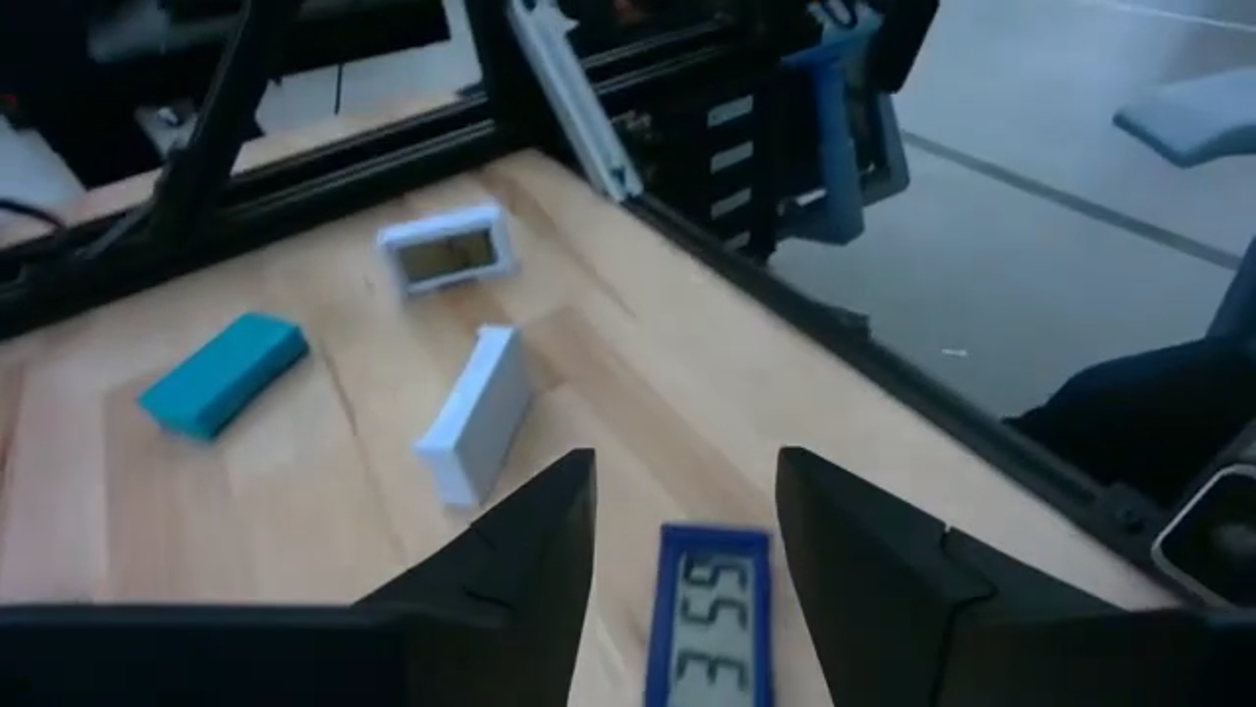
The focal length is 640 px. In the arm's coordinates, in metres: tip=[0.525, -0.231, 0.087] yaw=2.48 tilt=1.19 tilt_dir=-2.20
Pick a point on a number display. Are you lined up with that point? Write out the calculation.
Number display: at (711, 627)
Where the gripper would land if lowered straight down: (703, 677)
Error right in the image: about 0.003 m
Error up in the image: about 0.014 m
Image right, in the arm's axes = (cos(yaw), sin(yaw)) = (cos(2.48), sin(2.48)) = (-0.789, 0.614)
Image up, in the arm's axes = (-sin(yaw), cos(yaw)) = (-0.614, -0.789)
Move = error right * image right + error up * image up = 0.003 * (-0.789, 0.614) + 0.014 * (-0.614, -0.789) = (-0.011, -0.009) m
Target = tip + move = (0.525, -0.231) + (-0.011, -0.009) = (0.514, -0.240) m
Length of the move = sqrt((-0.011)^2 + (-0.009)^2) = 0.014 m
Lined up (within 0.02 m)? 0.014 < 0.02, so yes
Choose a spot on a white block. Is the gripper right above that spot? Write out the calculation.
White block: at (475, 411)
Where the gripper would land if lowered straight down: (703, 677)
Error right in the image: about -0.072 m
Error up in the image: about 0.082 m
Image right, in the arm's axes = (cos(yaw), sin(yaw)) = (cos(2.48), sin(2.48)) = (-0.789, 0.614)
Image up, in the arm's axes = (-sin(yaw), cos(yaw)) = (-0.614, -0.789)
Move = error right * image right + error up * image up = -0.072 * (-0.789, 0.614) + 0.082 * (-0.614, -0.789) = (0.006, -0.109) m
Target = tip + move = (0.525, -0.231) + (0.006, -0.109) = (0.531, -0.340) m
Length of the move = sqrt(0.006^2 + (-0.109)^2) = 0.109 m
Lined up (within 0.02 m)? 0.109 >= 0.02, so no
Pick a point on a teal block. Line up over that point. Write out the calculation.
Teal block: at (222, 374)
Where the gripper would land if lowered straight down: (703, 677)
Error right in the image: about -0.196 m
Error up in the image: about 0.130 m
Image right, in the arm's axes = (cos(yaw), sin(yaw)) = (cos(2.48), sin(2.48)) = (-0.789, 0.614)
Image up, in the arm's axes = (-sin(yaw), cos(yaw)) = (-0.614, -0.789)
Move = error right * image right + error up * image up = -0.196 * (-0.789, 0.614) + 0.130 * (-0.614, -0.789) = (0.075, -0.223) m
Target = tip + move = (0.525, -0.231) + (0.075, -0.223) = (0.600, -0.454) m
Length of the move = sqrt(0.075^2 + (-0.223)^2) = 0.235 m
Lined up before the move (within 0.02 m)? 0.235 >= 0.02, so no
